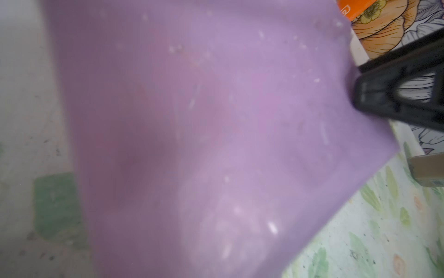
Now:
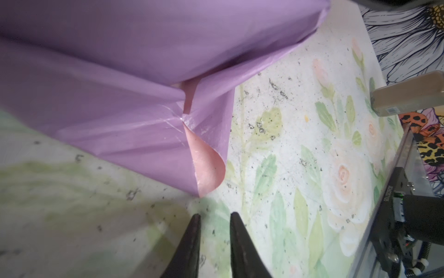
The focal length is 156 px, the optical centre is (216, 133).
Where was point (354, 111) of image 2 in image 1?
[395, 183]
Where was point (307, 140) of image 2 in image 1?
[354, 225]
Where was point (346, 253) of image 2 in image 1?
out of view
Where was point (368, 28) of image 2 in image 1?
hidden
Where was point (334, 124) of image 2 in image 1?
[378, 201]
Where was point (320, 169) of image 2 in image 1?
[373, 262]
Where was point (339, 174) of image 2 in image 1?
[394, 267]
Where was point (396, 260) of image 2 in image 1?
out of view
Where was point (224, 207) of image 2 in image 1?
out of view
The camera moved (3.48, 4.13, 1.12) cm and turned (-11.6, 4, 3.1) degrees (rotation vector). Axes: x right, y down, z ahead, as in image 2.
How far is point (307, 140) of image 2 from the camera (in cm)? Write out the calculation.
In image 1: (354, 225)
Lens distortion: small, but non-square pixels can throw off triangulation
Depth by eye: about 18.4 cm
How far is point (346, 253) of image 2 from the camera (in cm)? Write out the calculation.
In image 1: out of view, so can't triangulate
Depth by eye: about 18.6 cm
